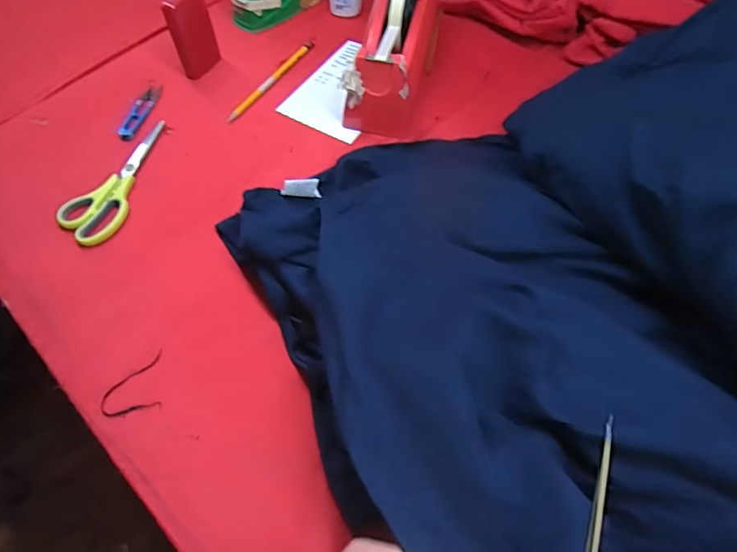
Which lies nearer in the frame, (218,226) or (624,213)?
(624,213)

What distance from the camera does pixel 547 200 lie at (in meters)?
0.490

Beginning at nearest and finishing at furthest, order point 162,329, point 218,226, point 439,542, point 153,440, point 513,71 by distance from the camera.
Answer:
point 439,542 → point 153,440 → point 162,329 → point 218,226 → point 513,71

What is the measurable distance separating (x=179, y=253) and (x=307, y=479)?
256 millimetres

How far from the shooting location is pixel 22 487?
3.816 feet

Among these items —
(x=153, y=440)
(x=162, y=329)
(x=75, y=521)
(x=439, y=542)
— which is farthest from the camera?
(x=75, y=521)

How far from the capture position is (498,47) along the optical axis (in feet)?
2.230

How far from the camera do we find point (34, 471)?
46.56 inches

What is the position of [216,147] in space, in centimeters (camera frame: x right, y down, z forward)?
(-18.1, -15.3, 58.3)

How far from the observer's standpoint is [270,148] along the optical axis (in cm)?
58.6

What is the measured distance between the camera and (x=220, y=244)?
0.502 meters

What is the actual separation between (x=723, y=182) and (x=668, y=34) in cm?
16.3

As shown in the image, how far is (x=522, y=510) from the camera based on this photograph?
299 mm

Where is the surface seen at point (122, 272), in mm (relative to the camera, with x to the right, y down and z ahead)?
(-250, -4, 491)

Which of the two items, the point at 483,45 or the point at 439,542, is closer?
the point at 439,542

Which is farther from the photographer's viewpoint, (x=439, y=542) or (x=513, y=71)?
(x=513, y=71)

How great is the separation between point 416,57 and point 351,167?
0.522 feet

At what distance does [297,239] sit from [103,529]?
1.091 metres

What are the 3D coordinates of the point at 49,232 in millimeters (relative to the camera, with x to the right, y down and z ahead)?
(-345, -47, 516)

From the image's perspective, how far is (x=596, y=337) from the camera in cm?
39.2

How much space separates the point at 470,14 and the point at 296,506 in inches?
25.18

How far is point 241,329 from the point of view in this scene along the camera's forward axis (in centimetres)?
45.7

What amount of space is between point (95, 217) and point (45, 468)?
99.8 cm
